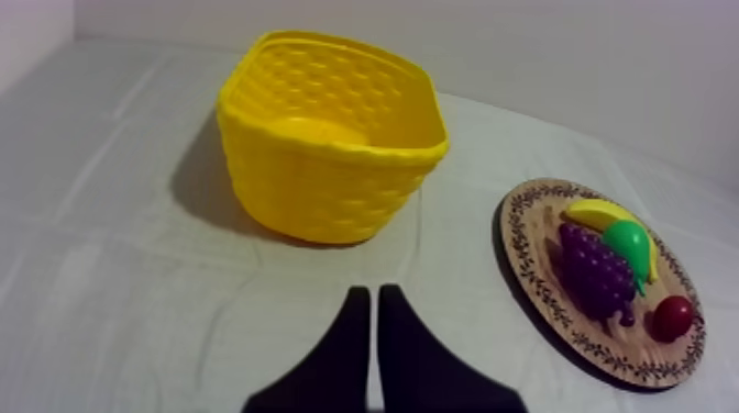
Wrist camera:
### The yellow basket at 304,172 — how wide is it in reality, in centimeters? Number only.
17.0

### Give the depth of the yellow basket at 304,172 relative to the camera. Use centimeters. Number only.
30.6

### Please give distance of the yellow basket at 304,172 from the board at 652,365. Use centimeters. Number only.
39.5

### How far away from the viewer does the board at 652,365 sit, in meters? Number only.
0.350

